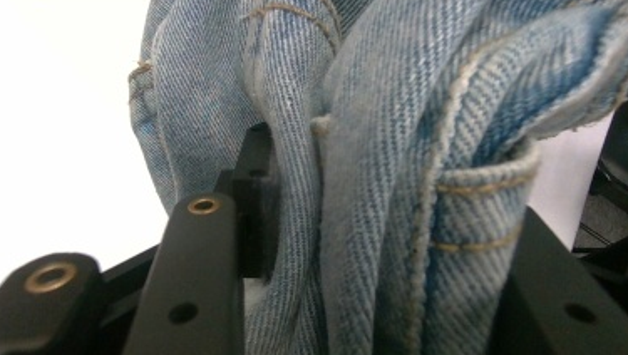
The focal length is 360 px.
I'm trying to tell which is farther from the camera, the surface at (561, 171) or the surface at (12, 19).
surface at (561, 171)

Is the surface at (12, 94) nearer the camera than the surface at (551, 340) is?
no

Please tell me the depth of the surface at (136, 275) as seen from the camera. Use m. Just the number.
0.072

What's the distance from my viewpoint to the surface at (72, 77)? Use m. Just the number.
0.277

